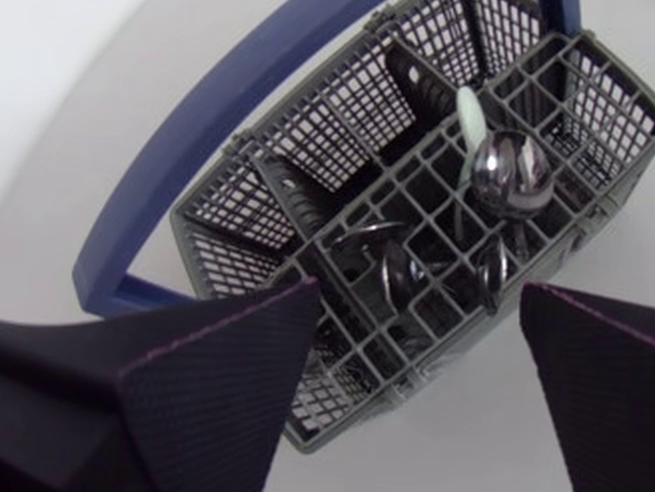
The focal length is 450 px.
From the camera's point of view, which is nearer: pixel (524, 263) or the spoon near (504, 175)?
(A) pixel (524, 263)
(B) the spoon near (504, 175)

B

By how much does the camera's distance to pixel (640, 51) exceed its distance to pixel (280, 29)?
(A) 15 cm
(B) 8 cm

A

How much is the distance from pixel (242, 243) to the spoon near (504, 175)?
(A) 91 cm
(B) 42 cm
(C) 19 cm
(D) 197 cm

C

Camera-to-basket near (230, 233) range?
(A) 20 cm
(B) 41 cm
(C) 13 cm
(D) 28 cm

D

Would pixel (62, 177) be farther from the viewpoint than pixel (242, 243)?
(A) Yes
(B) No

A

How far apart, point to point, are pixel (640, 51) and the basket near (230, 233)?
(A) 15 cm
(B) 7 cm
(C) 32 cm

C

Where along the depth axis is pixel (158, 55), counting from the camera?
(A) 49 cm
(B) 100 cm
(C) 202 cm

A

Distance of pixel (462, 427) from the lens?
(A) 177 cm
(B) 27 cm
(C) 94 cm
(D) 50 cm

B

